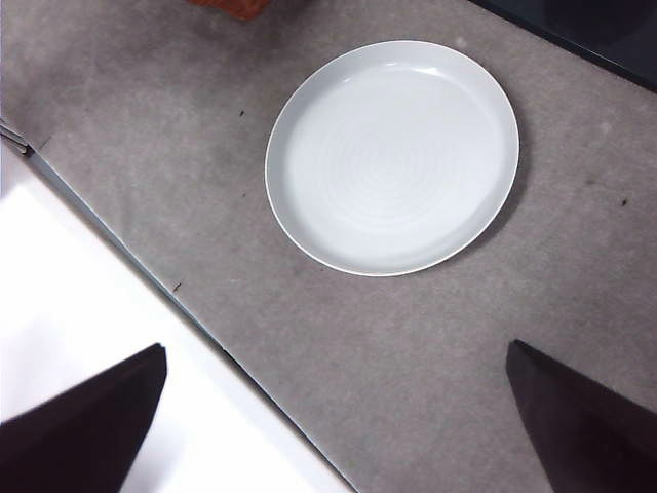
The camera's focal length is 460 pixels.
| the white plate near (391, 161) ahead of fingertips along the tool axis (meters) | 0.246 |
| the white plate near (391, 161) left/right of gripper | right |
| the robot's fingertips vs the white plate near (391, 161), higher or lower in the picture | lower |
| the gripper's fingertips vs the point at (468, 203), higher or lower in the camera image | lower |
